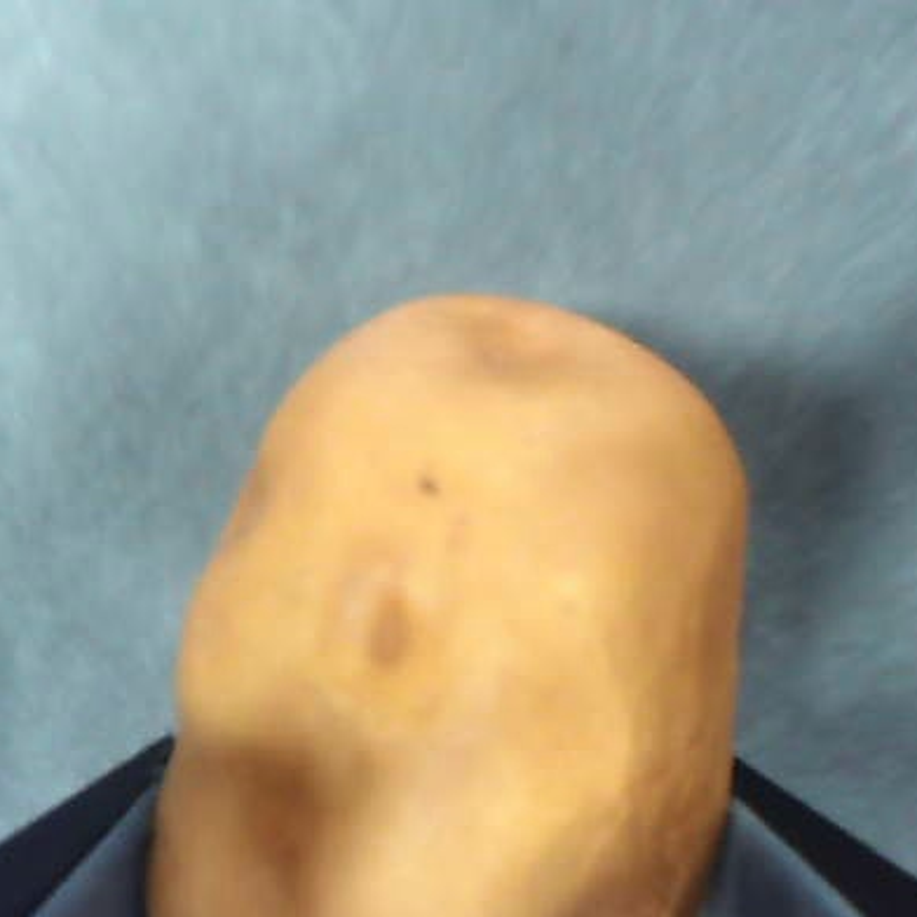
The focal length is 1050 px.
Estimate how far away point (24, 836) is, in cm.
10.0
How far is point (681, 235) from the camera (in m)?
0.15
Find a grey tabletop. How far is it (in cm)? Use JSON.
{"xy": [897, 308], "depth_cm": 14.5}
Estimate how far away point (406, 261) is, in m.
0.16
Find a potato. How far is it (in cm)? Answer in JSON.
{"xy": [451, 681], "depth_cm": 8.6}
